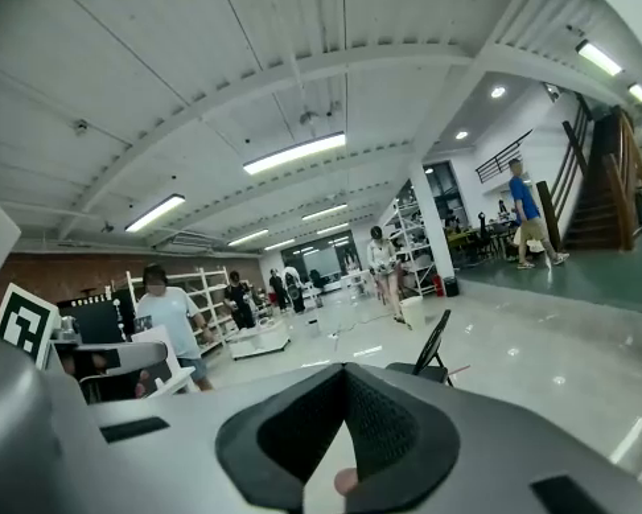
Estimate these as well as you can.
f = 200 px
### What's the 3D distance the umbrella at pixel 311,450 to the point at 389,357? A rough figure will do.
no umbrella in this image

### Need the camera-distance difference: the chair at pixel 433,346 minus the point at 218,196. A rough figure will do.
about -273 centimetres

